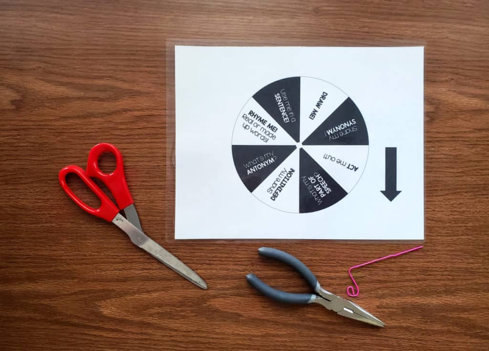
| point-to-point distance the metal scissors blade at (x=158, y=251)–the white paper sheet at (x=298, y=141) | 20 centimeters |
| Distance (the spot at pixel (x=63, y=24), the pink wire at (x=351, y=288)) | 44 centimeters |
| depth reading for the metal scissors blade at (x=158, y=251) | 48 centimeters |
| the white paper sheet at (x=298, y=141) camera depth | 49 centimeters |
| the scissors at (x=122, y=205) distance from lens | 48 centimeters |
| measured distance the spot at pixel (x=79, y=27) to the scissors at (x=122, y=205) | 21 centimeters |
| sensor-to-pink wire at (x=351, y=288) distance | 49 centimeters |
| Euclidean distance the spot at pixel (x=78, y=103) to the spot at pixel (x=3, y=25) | 12 centimeters |
